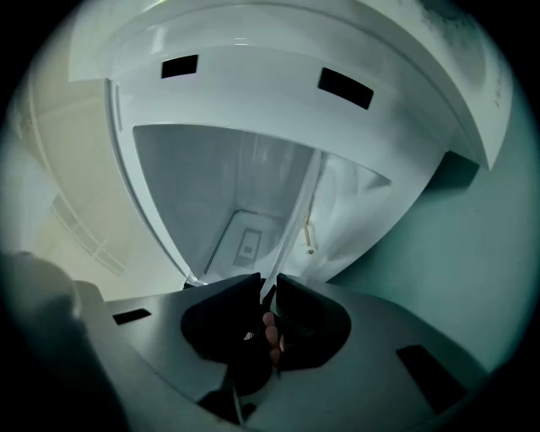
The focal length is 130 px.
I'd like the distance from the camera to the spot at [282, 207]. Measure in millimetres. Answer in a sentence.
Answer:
The distance from the camera to the spot at [282, 207] is 406 millimetres.
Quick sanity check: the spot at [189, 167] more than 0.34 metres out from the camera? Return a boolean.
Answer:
False
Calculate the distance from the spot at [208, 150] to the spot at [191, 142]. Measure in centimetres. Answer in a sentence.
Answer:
The actual distance between the spot at [208, 150] and the spot at [191, 142] is close to 5 centimetres.
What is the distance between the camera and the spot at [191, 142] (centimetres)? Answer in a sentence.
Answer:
Measured from the camera, the spot at [191, 142] is 13 centimetres away.
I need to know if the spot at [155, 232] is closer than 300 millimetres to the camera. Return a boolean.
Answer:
True
